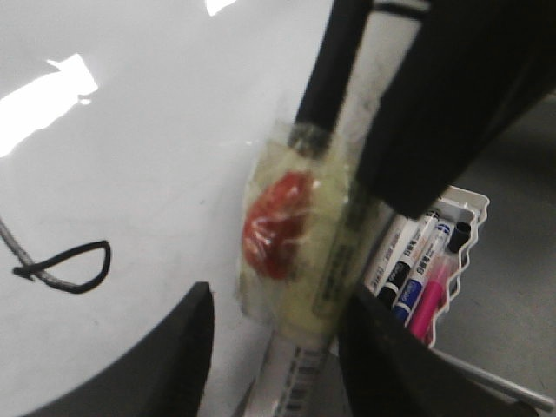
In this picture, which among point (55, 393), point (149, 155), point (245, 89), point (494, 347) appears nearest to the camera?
point (55, 393)

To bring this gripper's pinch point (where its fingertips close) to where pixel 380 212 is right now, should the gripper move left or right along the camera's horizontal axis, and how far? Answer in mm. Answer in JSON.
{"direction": "right", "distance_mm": 22}

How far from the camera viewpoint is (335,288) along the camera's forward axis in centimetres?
9.5

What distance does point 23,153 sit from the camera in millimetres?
172

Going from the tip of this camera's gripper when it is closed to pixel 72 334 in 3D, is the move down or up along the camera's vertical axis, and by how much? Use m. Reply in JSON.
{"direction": "down", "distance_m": 0.019}

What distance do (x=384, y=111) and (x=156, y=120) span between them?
147 mm

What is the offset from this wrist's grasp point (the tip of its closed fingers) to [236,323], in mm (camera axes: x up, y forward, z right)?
(-25, 71, -18)

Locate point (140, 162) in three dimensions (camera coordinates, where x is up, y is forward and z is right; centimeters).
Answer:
(1.3, 19.3, -6.2)

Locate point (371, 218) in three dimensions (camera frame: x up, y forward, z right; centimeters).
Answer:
(-0.6, 8.9, 1.9)

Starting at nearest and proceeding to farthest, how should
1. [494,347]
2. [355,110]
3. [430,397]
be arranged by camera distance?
1. [430,397]
2. [355,110]
3. [494,347]

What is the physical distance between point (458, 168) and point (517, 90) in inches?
0.65

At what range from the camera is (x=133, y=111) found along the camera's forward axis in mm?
201

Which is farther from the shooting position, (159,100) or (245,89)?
(245,89)

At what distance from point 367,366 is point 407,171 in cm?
4.1

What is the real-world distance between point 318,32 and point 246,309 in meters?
0.23

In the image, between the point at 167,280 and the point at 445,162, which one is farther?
the point at 167,280

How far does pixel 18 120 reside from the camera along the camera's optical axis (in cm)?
17.6

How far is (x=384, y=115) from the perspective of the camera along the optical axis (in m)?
0.08

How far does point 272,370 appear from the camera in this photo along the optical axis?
0.10m

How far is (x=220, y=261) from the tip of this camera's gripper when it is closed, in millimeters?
82

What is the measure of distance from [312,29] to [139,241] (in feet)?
0.61

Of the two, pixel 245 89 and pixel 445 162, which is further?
pixel 245 89

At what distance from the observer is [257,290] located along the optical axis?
103 mm

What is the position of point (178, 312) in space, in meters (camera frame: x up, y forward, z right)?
(-0.026, 0.094, -0.022)

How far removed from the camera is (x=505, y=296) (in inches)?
47.00

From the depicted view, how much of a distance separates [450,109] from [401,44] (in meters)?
0.01

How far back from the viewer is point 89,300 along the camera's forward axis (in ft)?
0.54
